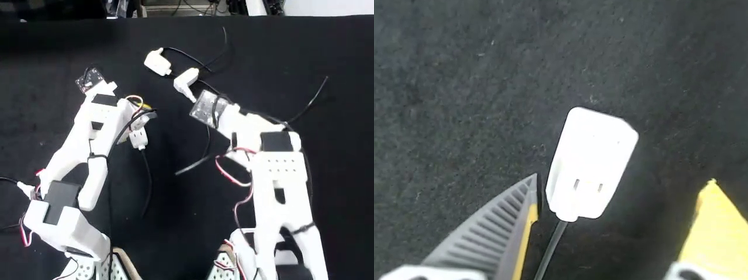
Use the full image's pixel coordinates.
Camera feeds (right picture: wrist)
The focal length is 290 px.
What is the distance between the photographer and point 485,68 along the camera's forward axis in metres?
0.126

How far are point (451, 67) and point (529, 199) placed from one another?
2.61 inches

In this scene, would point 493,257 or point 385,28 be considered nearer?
point 493,257

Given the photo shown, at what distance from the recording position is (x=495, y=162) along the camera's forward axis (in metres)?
0.142

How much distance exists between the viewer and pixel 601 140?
0.409 ft

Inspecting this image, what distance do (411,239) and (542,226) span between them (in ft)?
0.224

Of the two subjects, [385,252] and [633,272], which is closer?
[385,252]

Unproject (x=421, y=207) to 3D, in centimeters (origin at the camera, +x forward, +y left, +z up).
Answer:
(14.4, 7.0, -3.4)

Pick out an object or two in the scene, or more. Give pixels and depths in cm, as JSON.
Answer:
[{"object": "outlet socket", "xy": [591, 163], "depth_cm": 12.7}]

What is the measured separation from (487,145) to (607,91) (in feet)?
0.209

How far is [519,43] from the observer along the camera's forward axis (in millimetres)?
125

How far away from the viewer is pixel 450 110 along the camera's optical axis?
0.426 feet

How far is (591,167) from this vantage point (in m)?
0.127

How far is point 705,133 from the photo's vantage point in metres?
0.154

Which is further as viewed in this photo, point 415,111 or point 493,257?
point 415,111

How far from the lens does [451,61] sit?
0.404ft

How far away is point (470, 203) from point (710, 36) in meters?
0.143

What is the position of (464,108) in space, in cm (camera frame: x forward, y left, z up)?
(13.1, 4.4, 1.4)
